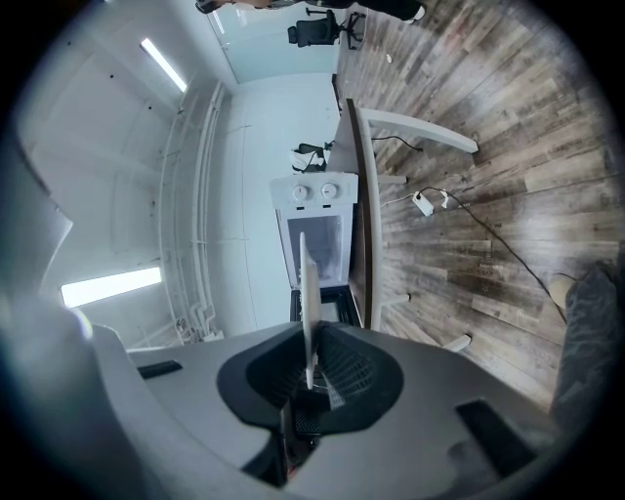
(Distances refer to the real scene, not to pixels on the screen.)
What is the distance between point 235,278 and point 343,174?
2.94 meters

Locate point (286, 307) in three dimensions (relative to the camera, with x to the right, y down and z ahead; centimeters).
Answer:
(-53.2, 115.9, 272.7)

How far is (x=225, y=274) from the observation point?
2666mm

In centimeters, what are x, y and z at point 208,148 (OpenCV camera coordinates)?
(-203.9, -190.8, 218.1)

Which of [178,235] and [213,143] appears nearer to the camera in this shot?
[178,235]

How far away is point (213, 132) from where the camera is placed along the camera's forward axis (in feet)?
7.18

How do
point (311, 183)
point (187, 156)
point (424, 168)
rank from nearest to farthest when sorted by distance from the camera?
point (311, 183)
point (424, 168)
point (187, 156)

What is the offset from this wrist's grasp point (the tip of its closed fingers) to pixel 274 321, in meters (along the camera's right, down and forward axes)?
(-0.781, 1.445, 2.637)

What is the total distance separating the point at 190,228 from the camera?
2213mm

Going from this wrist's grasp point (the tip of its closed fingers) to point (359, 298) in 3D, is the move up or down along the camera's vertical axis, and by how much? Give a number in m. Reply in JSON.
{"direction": "down", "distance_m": 0.128}

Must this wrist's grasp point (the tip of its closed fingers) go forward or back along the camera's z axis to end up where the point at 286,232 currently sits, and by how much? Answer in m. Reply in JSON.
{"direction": "forward", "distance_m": 0.361}

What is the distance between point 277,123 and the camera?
8.172 feet

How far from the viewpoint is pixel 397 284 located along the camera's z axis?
145.8cm

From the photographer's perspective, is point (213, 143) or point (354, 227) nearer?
point (354, 227)

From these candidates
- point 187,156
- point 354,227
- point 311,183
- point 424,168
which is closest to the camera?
point 311,183

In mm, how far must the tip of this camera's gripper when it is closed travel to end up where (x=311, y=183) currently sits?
341

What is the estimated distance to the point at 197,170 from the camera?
202.6cm

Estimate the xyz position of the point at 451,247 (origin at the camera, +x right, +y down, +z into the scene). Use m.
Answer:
(0.913, 0.000, 0.772)

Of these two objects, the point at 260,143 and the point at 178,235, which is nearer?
the point at 178,235

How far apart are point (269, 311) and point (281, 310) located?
0.858 ft

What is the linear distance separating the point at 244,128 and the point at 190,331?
13.832 feet

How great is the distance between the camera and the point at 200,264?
85.48 inches

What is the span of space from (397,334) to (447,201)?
4.734ft

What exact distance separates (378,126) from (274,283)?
8.911ft

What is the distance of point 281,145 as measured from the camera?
2.53m

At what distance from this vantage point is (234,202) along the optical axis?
8.517ft

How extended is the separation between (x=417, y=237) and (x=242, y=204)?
2793 millimetres
